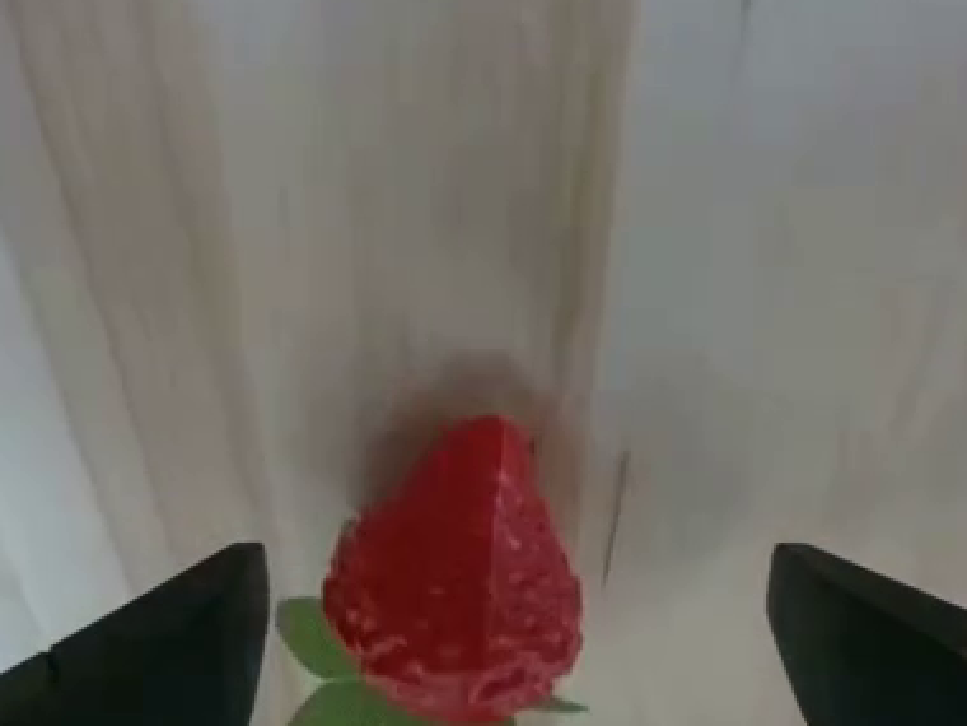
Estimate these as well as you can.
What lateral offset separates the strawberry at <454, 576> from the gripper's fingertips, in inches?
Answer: left by 0.5 in
